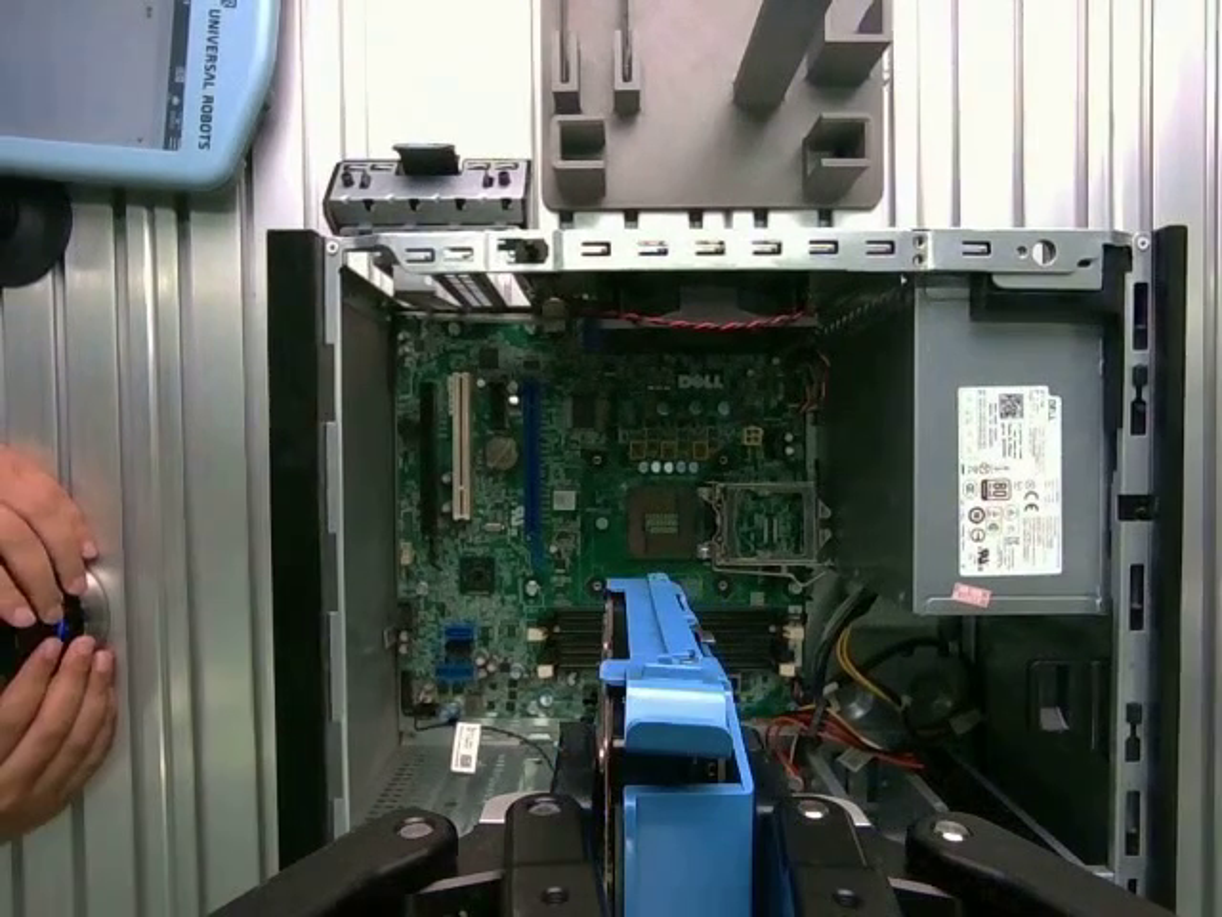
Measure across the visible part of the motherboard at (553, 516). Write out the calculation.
Actual span ~ 24.4 cm
Edges: (399, 518), (817, 514)
Span in the image = sqrt((817 - 399)**2 + (518 - 514)**2) = 418 px
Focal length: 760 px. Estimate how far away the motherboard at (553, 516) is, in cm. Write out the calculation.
Distance = focal length * actual span / span in the image = 760 * 24.4 / 418 = 44.4 cm
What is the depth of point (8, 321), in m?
0.465
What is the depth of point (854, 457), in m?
0.384
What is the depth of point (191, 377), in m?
0.467
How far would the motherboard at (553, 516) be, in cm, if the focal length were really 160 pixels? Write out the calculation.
Distance = focal length * actual span / span in the image = 160 * 24.4 / 418 = 9.3 cm
